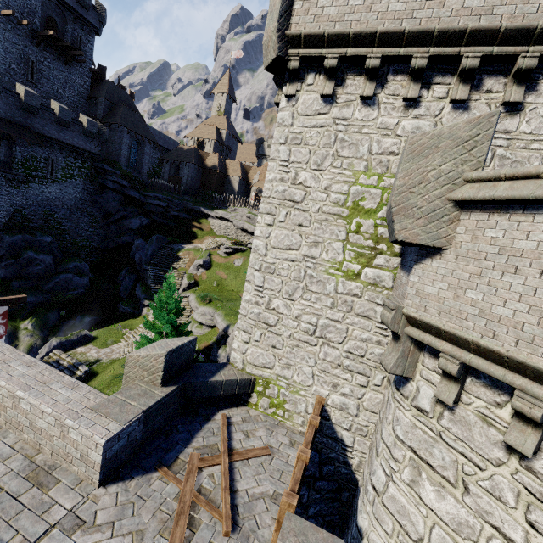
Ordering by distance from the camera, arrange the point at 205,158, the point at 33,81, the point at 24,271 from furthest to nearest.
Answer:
the point at 205,158 > the point at 33,81 > the point at 24,271

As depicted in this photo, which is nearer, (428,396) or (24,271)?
(428,396)

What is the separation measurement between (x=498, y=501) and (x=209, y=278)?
1186 inches

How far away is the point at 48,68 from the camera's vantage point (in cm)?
3181

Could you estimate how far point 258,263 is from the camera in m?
8.05

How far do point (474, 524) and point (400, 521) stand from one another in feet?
5.05

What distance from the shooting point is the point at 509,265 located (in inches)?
152

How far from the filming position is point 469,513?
14.2 feet

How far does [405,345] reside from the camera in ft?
17.6

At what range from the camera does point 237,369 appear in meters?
8.52

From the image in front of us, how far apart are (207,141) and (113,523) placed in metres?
55.6

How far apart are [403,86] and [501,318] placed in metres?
5.70

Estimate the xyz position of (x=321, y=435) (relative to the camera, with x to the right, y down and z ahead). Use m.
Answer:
(1.42, 4.69, 7.76)

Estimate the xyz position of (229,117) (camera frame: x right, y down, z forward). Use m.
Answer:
(-9.09, -33.32, 58.75)

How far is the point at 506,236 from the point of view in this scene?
155 inches

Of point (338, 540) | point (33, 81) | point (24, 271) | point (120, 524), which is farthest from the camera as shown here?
point (33, 81)

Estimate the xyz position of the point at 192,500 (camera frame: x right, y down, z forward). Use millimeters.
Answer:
(-1569, 4523, 5371)

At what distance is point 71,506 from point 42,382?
276 cm

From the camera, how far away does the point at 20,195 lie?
90.8 feet

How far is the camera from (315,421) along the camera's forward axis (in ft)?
21.6

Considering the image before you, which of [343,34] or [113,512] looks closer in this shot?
[113,512]

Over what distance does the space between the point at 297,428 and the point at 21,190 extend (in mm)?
35186
